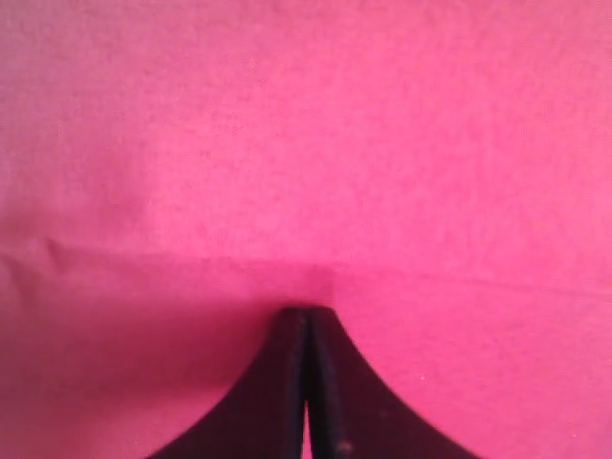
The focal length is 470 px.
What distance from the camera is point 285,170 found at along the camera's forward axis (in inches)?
4.08

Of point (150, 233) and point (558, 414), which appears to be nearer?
point (150, 233)

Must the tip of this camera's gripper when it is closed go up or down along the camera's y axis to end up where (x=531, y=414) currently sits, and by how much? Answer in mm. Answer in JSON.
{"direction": "down", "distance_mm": 24}

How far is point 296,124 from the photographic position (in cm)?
10.1

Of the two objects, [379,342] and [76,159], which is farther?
[379,342]

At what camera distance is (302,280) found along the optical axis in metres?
0.111

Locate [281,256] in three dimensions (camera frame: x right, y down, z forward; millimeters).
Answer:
(-5, 11, 109)

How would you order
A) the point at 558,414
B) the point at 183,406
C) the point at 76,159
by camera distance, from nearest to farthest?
the point at 76,159 → the point at 183,406 → the point at 558,414

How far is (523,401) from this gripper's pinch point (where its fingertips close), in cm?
6.3

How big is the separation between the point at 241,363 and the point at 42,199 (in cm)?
5.8

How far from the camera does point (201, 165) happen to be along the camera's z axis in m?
0.099

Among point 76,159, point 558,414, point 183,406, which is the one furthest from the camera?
point 558,414

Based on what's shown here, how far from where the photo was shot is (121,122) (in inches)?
3.64

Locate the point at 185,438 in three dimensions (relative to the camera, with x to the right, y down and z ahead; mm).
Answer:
(-16, 31, 65)

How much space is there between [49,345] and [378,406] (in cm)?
7.2

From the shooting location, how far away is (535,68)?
0.110m

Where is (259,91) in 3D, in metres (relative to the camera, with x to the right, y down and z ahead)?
(-0.009, -0.025, 0.097)

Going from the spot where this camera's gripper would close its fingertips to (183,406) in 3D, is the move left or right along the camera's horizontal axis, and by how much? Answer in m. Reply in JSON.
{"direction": "left", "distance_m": 0.031}

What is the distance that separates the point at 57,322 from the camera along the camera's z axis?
0.101m

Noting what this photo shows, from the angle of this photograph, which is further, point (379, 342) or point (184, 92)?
point (379, 342)

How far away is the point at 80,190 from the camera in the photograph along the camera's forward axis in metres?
0.094

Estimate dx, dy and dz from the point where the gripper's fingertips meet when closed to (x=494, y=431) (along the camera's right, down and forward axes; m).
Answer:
(0.052, 0.028, 0.013)

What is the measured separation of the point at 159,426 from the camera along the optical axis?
0.115 m

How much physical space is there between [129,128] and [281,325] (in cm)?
5.2

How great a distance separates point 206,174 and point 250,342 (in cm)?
4.3

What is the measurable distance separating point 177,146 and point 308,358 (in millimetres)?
51
